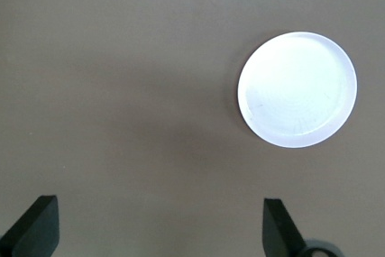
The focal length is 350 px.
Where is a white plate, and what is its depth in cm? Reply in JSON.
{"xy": [298, 89], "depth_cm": 55.5}
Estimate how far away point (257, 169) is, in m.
0.588
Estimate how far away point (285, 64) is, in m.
0.547
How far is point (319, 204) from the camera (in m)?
0.598
